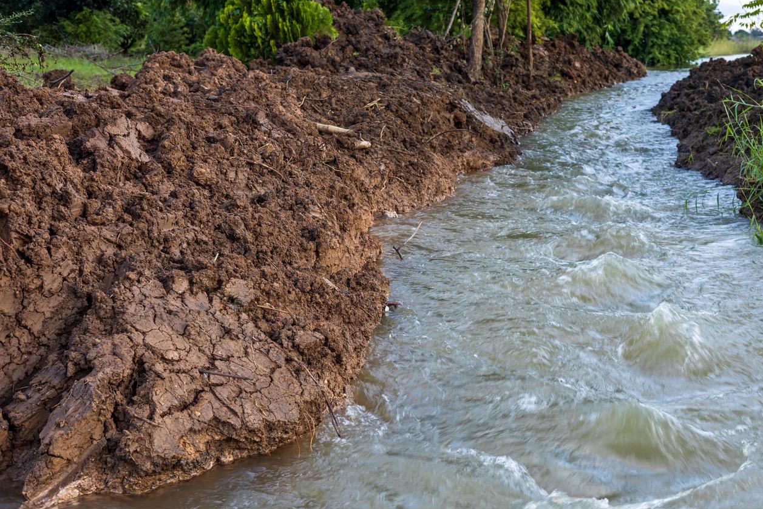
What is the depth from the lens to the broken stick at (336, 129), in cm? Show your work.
Edges: (316, 126), (353, 133)
Physical span parallel to the image plane ≈ 37.4 cm
Span in pixels = √((353 − 316)² + (133 − 126)²) = 38 px
Focal length ≈ 720 px
Depth = focal length × physical span ÷ span in pixels = 720 × 37.4 ÷ 38 = 708.6 cm
